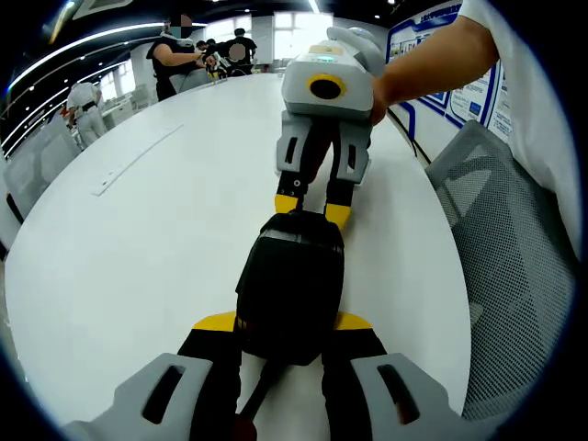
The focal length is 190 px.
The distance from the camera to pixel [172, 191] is 23.6 centimetres.
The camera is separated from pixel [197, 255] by 17.2 centimetres.
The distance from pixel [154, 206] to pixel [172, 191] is 3.4 centimetres.
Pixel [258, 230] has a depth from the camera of 19.8 centimetres.
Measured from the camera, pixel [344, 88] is 11.4 centimetres away.
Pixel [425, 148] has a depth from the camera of 199.4 centimetres.
